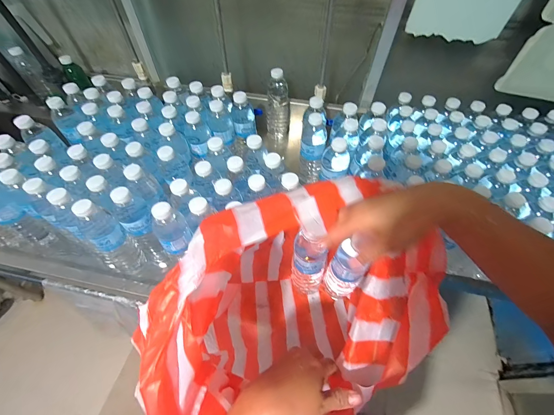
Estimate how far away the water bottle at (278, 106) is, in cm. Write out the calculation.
Endpoints: (278, 67), (278, 152)
Actual span ≈ 25.0 cm
Span in the image = 152 - 67 = 85 px
Focal length ≈ 260 px
Depth = focal length × actual span / span in the image = 260 × 25.0 / 85 = 76.5 cm
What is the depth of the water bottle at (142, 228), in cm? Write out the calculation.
Endpoints: (112, 189), (169, 265)
Actual span ≈ 20.0 cm
Span in the image = √((169 - 112)² + (265 - 189)²) = 95 px
Depth = focal length × actual span / span in the image = 260 × 20.0 / 95 = 54.7 cm
